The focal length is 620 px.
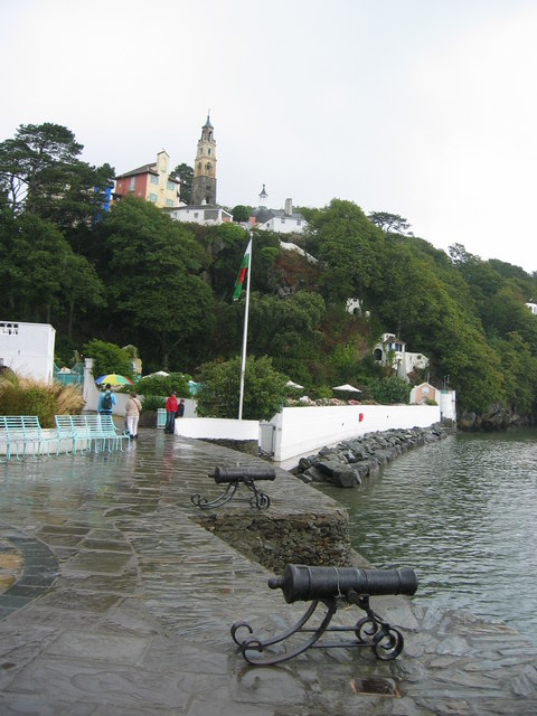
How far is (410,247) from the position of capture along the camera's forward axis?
67438mm

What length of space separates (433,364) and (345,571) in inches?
2418

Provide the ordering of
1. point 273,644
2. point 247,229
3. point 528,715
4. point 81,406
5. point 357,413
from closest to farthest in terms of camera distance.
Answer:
point 528,715 → point 273,644 → point 81,406 → point 357,413 → point 247,229

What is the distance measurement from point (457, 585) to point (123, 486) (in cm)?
568

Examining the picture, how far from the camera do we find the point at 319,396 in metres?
43.6

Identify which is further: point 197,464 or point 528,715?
point 197,464

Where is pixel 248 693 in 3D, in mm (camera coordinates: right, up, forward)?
(-112, -1918, 3557)

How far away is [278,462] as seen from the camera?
2103cm

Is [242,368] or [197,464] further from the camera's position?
[242,368]

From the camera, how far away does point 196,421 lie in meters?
20.6

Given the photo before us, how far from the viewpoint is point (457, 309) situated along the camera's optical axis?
66.6 meters

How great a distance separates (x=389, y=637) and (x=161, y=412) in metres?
19.7

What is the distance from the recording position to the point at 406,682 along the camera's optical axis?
3881 mm

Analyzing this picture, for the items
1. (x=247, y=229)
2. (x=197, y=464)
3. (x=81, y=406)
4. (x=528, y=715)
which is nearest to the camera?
(x=528, y=715)

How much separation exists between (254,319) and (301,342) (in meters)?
4.57

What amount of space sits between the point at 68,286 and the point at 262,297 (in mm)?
16448

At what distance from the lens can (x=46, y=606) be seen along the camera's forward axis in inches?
183

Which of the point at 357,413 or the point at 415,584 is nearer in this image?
the point at 415,584

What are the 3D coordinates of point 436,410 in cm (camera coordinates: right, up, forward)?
(1444, -446, 5331)

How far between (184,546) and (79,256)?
138 feet

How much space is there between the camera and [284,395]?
987 inches

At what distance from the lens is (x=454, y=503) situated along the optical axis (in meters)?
18.0

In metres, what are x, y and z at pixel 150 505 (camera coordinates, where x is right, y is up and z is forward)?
(-1.68, -2.09, 8.83)
